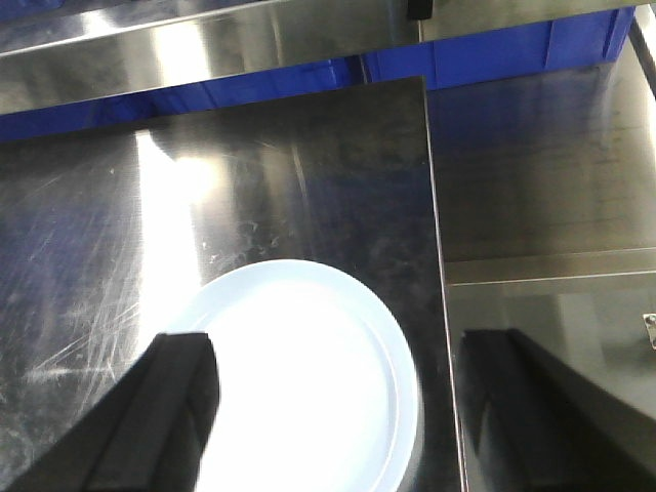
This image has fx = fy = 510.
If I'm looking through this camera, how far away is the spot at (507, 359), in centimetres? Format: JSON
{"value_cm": 9.9}
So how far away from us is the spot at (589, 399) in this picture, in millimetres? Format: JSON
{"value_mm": 83}
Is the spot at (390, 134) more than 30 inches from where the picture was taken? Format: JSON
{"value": false}
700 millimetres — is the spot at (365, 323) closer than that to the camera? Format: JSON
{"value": true}
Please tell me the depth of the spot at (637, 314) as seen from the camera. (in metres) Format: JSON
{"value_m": 1.025}
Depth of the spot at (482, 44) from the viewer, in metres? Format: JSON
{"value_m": 0.904}
